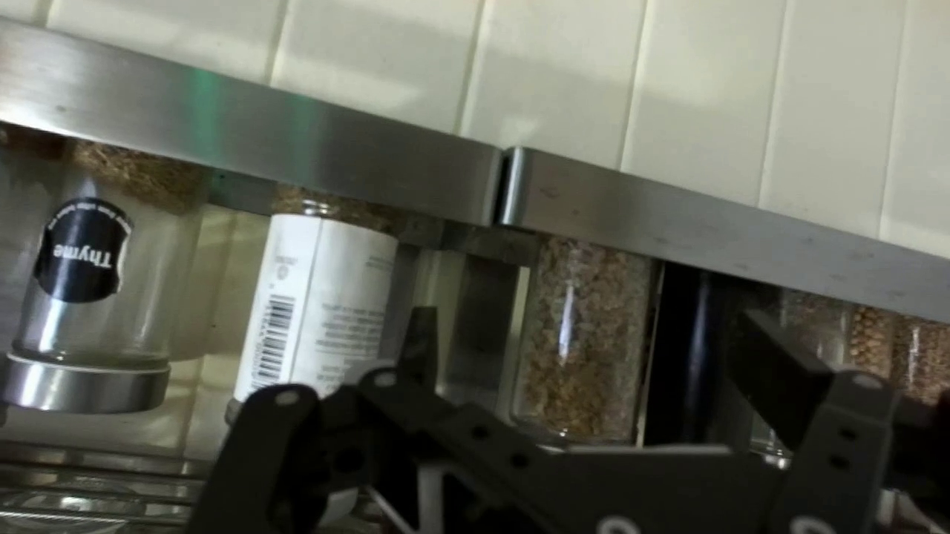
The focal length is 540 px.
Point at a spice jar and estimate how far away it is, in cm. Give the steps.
Position in the image: (583, 342)
Endpoints: (571, 438), (596, 245)
Size in the image = √((596 - 571)² + (438 - 245)²) = 195 px
Physical size ≈ 6.1 cm
Depth = focal length × physical size / size in the image = 540 × 6.1 / 195 = 16.9 cm
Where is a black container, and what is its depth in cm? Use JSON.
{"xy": [691, 363], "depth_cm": 21.2}
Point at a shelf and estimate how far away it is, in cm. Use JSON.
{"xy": [743, 238], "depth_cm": 18.3}
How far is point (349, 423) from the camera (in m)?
0.111
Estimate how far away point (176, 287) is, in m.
0.183
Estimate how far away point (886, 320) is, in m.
0.238
